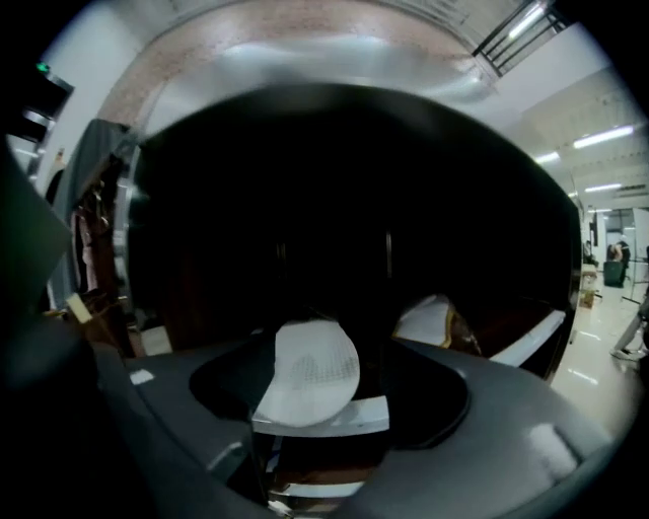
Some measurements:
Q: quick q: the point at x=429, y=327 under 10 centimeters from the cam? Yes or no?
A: no
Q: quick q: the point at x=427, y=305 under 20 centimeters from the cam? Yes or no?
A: no
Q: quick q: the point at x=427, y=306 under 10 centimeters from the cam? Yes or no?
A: no
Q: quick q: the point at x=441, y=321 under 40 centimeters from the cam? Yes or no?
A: yes
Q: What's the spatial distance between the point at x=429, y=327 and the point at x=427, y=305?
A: 2.8 inches
